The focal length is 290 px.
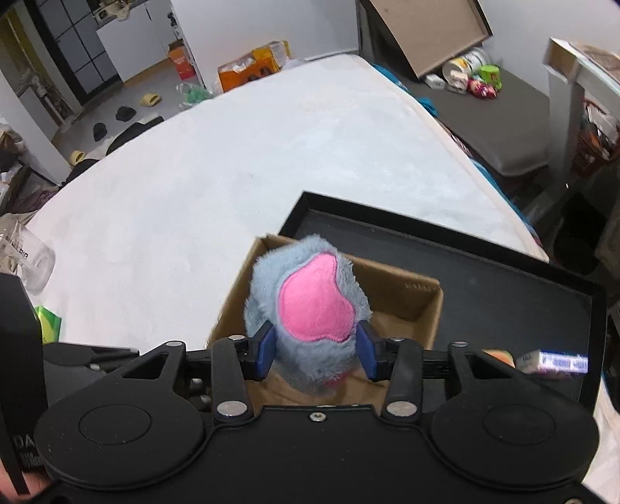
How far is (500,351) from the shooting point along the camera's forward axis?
23.4cm

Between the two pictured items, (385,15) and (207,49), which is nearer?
(385,15)

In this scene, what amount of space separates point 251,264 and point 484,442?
0.213 m

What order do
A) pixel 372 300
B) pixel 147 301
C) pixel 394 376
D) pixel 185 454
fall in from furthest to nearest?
pixel 147 301, pixel 372 300, pixel 394 376, pixel 185 454

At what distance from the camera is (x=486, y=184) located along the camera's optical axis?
34.7cm

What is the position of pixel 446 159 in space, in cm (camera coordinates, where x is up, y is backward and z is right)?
(14.3, -38.1, 19.2)

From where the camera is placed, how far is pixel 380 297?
10.11 inches

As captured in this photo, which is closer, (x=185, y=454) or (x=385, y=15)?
(x=185, y=454)

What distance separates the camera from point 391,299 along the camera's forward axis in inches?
9.88

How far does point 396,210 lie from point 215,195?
0.875 ft

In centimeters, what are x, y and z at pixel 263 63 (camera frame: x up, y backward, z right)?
(92.7, -114.4, -26.0)

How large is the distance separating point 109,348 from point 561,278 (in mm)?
466

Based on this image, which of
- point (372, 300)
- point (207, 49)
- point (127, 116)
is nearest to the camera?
point (372, 300)

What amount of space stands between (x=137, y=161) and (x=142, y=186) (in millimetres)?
104

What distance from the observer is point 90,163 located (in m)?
1.078

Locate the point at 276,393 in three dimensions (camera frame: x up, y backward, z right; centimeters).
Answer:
(-13.6, -26.1, -4.1)

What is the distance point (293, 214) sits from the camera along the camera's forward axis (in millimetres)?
341

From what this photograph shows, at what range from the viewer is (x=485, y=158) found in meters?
0.407

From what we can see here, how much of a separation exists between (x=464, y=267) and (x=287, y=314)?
0.833 ft

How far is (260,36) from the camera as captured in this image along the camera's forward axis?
3.787 feet

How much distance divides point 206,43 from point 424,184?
141.6 centimetres

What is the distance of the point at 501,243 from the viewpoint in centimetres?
30.4
